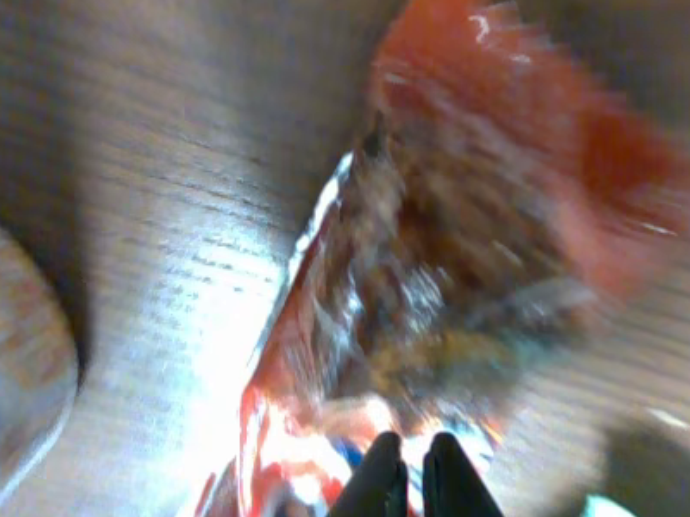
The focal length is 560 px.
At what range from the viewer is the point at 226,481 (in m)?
0.12

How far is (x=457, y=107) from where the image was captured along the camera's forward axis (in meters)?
0.09

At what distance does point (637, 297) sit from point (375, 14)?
0.07 m

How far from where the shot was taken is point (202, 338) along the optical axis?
4.32 inches

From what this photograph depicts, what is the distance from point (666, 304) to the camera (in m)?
0.09

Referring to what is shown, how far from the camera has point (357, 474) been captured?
0.08 metres

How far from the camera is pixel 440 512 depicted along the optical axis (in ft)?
0.22

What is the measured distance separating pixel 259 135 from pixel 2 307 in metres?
0.05

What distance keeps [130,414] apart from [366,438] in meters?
0.05

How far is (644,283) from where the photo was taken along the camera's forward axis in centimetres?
9.3

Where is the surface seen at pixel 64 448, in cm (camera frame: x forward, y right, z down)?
(12.4, -5.9, 4.0)

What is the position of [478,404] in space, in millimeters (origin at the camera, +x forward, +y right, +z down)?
(102, 25, 27)

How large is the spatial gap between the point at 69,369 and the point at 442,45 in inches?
3.41

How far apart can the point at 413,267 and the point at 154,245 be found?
0.05m

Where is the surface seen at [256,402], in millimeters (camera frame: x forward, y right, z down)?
(105, -16, 27)

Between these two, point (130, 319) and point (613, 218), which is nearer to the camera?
point (613, 218)

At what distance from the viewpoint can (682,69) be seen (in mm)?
80

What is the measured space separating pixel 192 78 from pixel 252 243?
1.12 inches

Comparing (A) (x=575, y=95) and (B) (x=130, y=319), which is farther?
(B) (x=130, y=319)

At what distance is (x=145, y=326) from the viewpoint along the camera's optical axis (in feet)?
0.36
